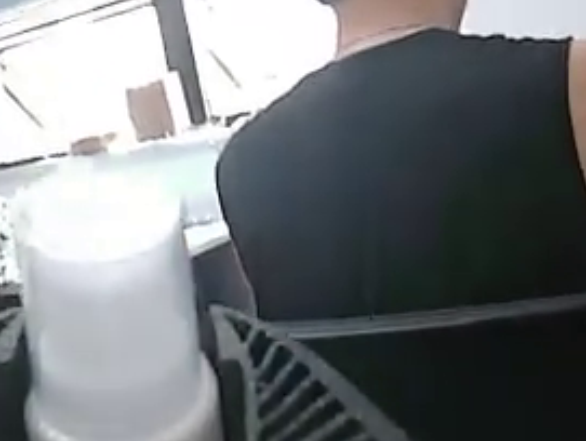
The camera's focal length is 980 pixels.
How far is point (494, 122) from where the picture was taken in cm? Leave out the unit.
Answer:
79.0
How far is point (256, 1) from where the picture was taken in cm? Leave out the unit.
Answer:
252.1
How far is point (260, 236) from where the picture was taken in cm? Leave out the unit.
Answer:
90.4
